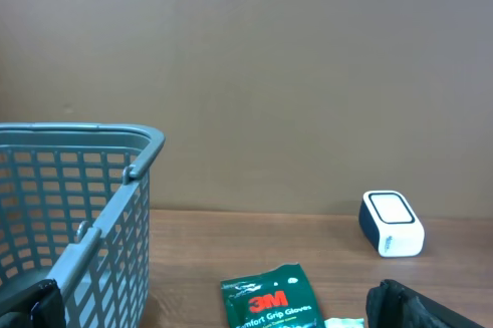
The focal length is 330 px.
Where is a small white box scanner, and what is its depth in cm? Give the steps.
Pixel: (391, 224)
Endpoints: (369, 191), (409, 256)
Span in pixels = √((409 - 369)² + (256 - 191)²) = 76 px
Actual span ≈ 14.6 cm
Depth = focal length · actual span / span in pixels = 330 · 14.6 / 76 = 63.4 cm
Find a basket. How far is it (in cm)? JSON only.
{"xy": [11, 186], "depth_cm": 50.8}
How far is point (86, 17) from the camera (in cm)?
63.1
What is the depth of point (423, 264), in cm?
61.0
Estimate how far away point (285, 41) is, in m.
0.623
